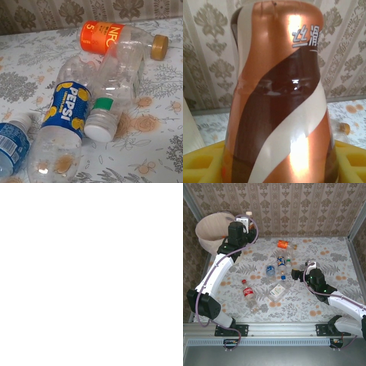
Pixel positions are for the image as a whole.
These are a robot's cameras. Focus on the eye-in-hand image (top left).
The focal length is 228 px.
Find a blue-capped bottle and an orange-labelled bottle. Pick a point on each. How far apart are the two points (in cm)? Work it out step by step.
Blue-capped bottle: pixel (63, 129), depth ≈ 27.4 cm
Orange-labelled bottle: pixel (103, 36), depth ≈ 39.2 cm
Gap across the image ≈ 15.6 cm
Depth gap = 39.2 - 27.4 = 11.8 cm
Straight-line distance = √(gap across the image² + depth gap²) = √(15.6² + 11.8²) = 19.6 cm
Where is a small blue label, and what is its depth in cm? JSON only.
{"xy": [2, 147], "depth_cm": 27.9}
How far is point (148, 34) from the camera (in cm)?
37.4
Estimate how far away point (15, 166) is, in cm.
29.3
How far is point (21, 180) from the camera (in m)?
0.308
